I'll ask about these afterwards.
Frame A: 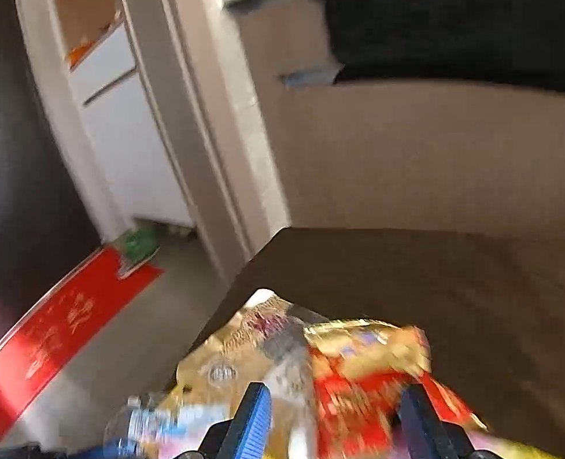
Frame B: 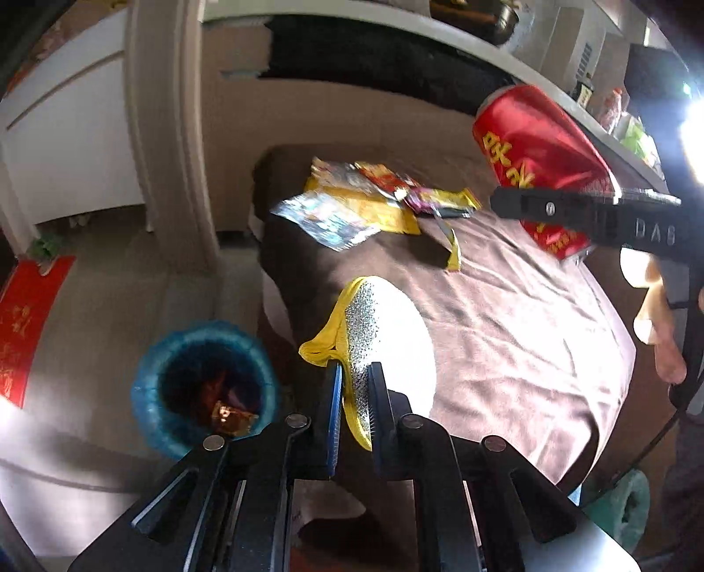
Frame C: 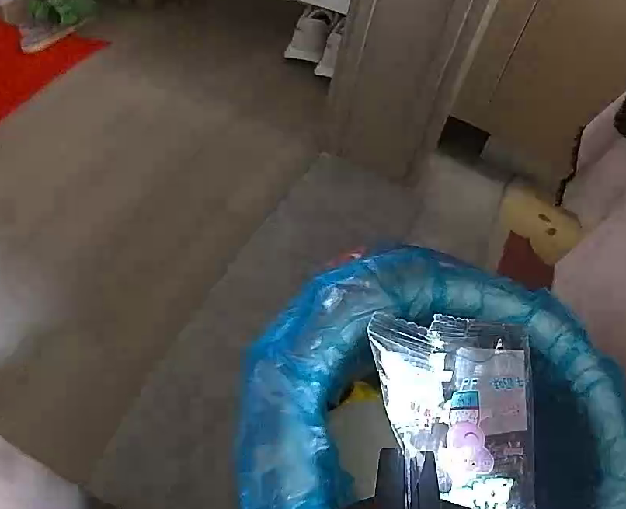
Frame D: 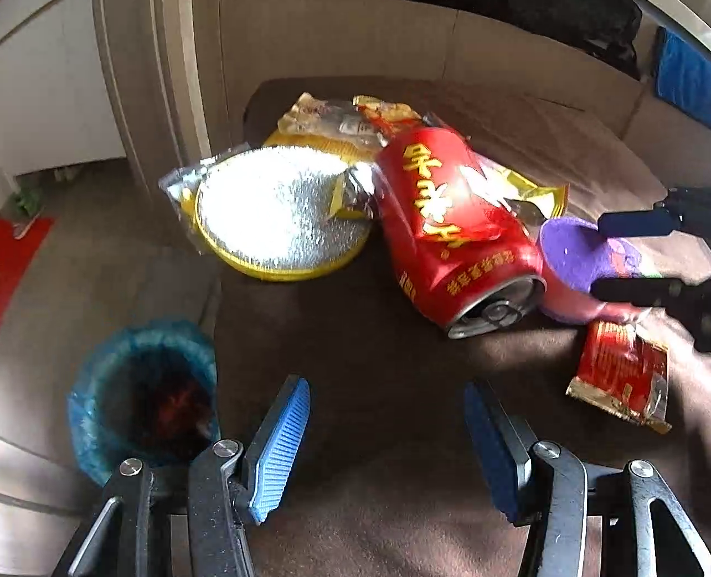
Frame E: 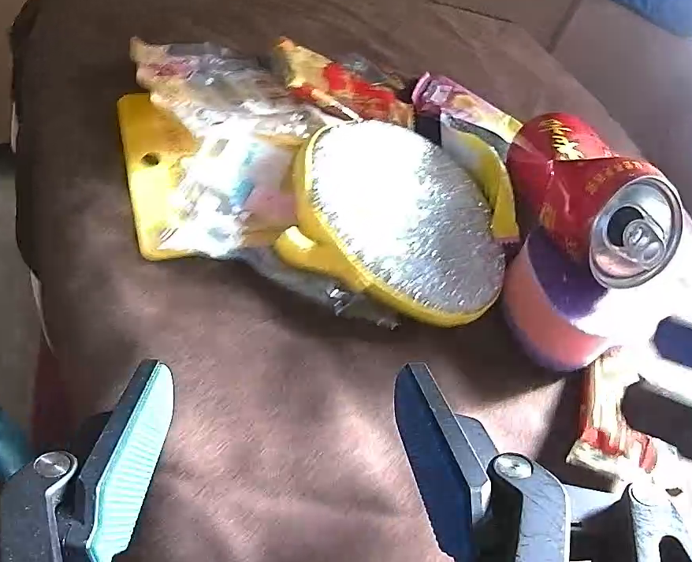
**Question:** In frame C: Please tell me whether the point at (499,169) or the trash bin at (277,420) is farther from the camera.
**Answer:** the point at (499,169)

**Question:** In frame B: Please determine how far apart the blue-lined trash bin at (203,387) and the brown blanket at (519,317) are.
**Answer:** approx. 21.3 in

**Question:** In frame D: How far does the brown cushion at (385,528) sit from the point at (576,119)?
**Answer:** approx. 21.6 in

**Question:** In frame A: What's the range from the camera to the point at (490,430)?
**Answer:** approx. 5.1 in

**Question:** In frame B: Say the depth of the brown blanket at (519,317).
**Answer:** approx. 10.5 in

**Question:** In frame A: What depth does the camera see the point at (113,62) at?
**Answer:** approx. 43.7 in

